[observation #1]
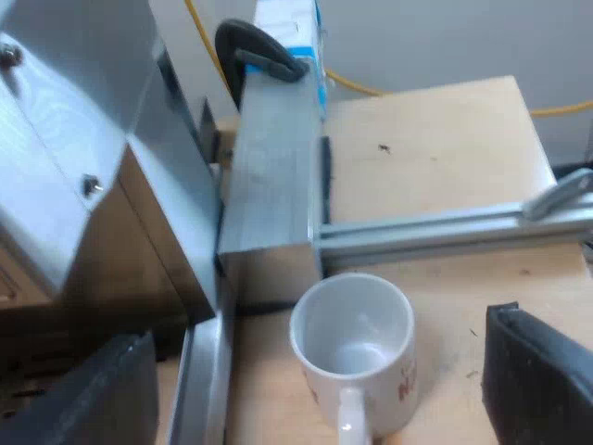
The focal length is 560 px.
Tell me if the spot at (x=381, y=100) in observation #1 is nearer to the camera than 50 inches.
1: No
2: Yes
2
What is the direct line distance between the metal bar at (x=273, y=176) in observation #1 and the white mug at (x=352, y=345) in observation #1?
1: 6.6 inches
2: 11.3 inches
1
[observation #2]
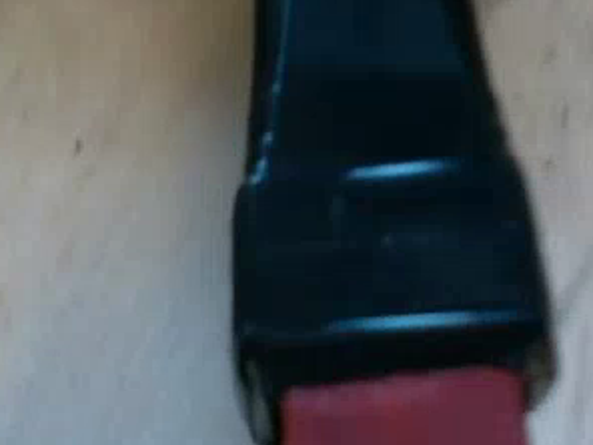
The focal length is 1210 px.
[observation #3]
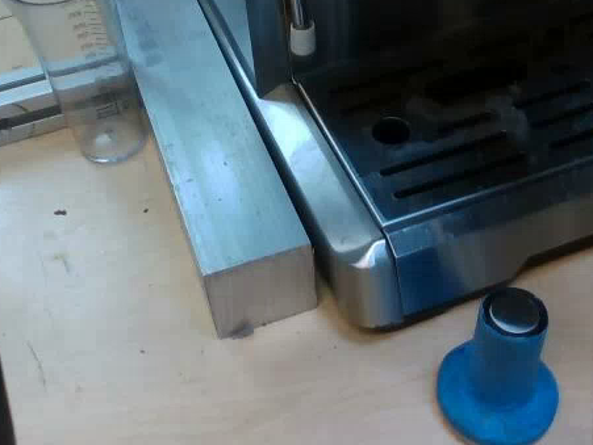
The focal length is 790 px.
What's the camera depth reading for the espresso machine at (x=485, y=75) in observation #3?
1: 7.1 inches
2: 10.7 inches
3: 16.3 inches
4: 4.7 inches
3
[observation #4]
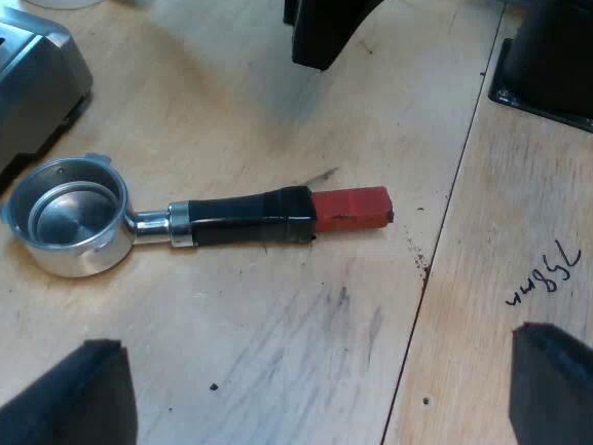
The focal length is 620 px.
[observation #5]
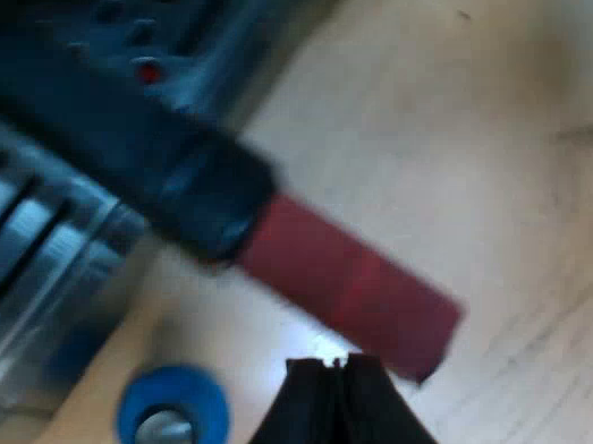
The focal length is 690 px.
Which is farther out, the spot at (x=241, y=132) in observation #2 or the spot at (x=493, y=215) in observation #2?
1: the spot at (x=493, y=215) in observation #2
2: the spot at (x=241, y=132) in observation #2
2
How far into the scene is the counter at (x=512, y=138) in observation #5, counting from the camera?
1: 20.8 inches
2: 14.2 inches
2
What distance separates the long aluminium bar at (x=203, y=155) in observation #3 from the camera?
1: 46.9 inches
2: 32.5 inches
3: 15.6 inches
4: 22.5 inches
3
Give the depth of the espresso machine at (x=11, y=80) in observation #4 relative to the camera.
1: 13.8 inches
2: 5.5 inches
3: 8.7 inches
1
